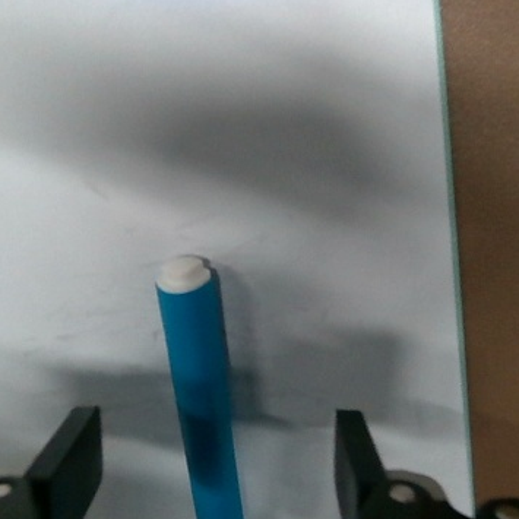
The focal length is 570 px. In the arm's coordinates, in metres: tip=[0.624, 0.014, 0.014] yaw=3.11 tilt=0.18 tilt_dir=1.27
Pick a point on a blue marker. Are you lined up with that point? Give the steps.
Blue marker: at (195, 405)
Going straight down, the gripper lands at: (223, 427)
Error right in the image ≈ -0.008 m
Error up in the image ≈ 0.008 m
Image right, in the arm's axes = (cos(yaw), sin(yaw)) = (cos(3.11), sin(3.11)) = (-1.000, 0.032)
Image up, in the arm's axes = (-sin(yaw), cos(yaw)) = (-0.032, -1.000)
Move = error right * image right + error up * image up = -0.008 * (-1.000, 0.032) + 0.008 * (-0.032, -1.000) = (0.008, -0.008) m
Goal = tip + move = (0.624, 0.014) + (0.008, -0.008) = (0.632, 0.006) m
Distance to move = sqrt(0.008^2 + (-0.008)^2) = 0.011 m
Lined up (within 0.02 m)? 0.011 < 0.02, so yes
